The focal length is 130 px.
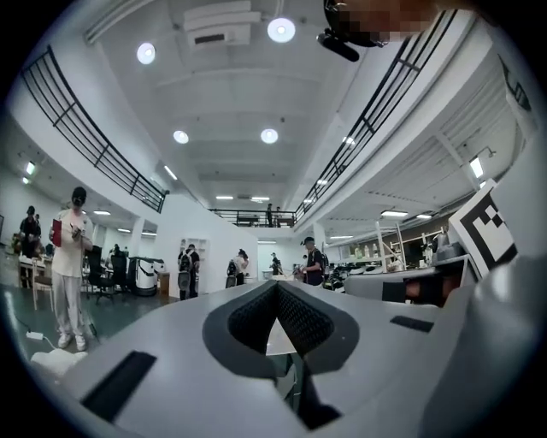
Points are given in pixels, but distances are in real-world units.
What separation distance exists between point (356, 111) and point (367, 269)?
3.560 metres

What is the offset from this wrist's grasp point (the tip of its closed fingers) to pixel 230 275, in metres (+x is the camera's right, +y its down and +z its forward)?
(-1.172, 1.463, 2.982)

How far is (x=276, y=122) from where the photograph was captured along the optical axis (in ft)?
12.664

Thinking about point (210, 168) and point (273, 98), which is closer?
point (273, 98)

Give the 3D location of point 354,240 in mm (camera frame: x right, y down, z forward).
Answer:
(1644, 493, 2396)

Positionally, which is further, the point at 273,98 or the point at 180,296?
the point at 273,98

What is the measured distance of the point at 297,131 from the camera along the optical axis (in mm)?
4166

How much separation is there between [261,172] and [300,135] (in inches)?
103.07

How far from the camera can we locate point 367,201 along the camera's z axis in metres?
2.596

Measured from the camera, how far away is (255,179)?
6675 mm

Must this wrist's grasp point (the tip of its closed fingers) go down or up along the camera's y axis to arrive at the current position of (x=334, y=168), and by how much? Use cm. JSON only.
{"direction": "up", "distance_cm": 139.5}

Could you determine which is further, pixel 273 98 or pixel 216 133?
pixel 216 133

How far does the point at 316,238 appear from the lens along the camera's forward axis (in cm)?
370.5

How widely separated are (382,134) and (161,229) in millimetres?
5960

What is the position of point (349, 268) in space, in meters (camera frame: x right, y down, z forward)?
(1.646, 1.123, 2.477)

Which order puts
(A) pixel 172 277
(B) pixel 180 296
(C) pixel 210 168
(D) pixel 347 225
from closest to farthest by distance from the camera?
(B) pixel 180 296 → (A) pixel 172 277 → (D) pixel 347 225 → (C) pixel 210 168

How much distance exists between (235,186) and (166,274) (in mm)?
5376

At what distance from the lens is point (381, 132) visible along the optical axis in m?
1.328

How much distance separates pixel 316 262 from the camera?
225.8 cm

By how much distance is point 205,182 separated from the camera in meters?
6.364

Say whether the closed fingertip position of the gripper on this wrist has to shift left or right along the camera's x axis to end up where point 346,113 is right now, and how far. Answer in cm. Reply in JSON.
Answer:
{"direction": "right", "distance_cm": 188.6}

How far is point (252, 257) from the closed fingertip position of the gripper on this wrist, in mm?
4175

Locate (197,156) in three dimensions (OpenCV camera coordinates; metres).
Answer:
(-3.400, -2.629, 4.812)

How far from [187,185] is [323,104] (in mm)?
6160

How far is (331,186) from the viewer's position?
285.1 cm

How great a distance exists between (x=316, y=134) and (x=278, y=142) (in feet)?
5.038

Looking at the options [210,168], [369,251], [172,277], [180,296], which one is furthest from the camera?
[210,168]
